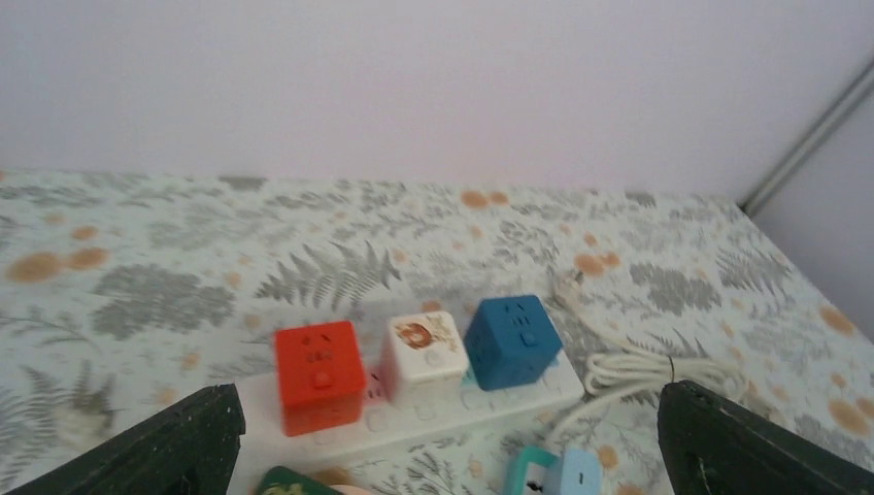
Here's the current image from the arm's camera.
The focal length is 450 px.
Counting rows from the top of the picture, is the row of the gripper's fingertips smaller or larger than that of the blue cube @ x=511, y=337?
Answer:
The row number is larger for the gripper's fingertips.
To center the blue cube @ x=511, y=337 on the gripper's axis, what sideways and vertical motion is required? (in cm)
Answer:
Shift 5.5 cm right and 15.2 cm down.
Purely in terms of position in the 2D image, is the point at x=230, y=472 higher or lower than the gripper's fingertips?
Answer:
The point at x=230, y=472 is lower in the 2D image.
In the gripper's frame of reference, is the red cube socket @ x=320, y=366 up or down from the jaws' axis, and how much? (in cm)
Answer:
It's 14.0 cm down.
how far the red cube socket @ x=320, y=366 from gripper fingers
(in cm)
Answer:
About 24.3 cm.
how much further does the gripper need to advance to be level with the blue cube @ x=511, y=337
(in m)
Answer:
0.231 m along the approach axis.
